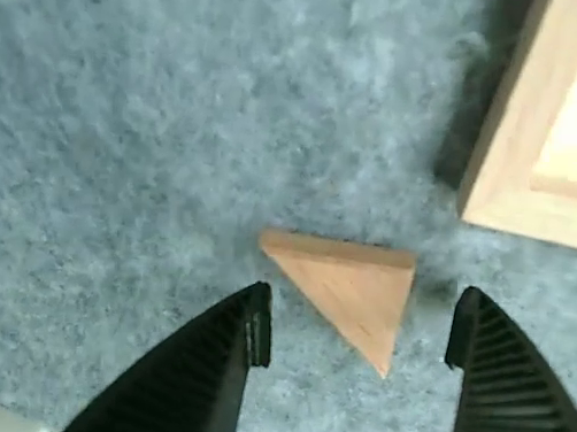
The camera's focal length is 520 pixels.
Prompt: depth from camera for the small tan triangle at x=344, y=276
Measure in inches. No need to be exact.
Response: It's about 5 in away.

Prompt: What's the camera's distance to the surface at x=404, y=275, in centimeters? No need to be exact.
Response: That's 11 cm.

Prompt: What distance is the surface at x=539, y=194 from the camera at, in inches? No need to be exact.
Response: Close to 4 in.

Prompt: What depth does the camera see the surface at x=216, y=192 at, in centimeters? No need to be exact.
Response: Close to 12 cm.

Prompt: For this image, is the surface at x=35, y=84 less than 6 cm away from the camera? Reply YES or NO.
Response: NO

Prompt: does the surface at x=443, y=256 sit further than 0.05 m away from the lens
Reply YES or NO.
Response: YES

